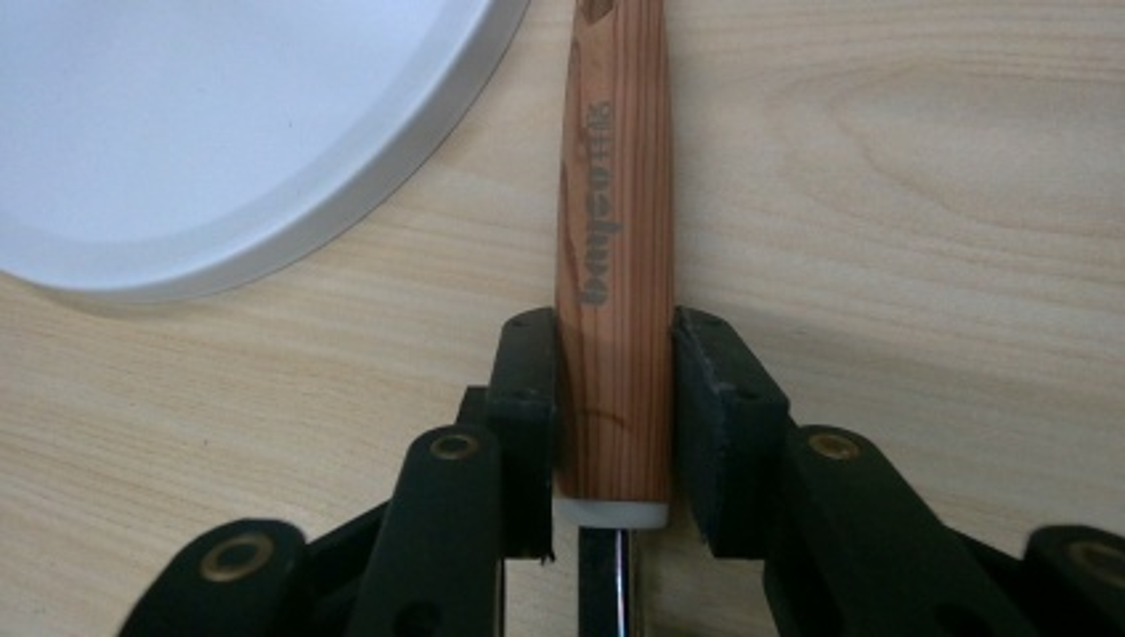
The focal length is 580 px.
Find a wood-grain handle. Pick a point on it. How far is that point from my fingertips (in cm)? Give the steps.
Where the fingertips would meet: pixel (607, 351), depth ≈ 11.2 cm
Wood-grain handle: pixel (614, 192), depth ≈ 8.8 cm
Forward = object depth - fingertip depth = 8.8 - 11.2 = -2.4 cm
Right of the fingertips ≈ -0.1 cm
Down from the fingertips ≈ -2.6 cm
Total distance = √(forward² + right² + down²) = √((-2.4)² + (-0.1)² + (-2.6)²) = 3.5 cm
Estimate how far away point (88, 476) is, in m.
0.144
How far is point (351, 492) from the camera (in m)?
0.126
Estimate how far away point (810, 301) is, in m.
0.109
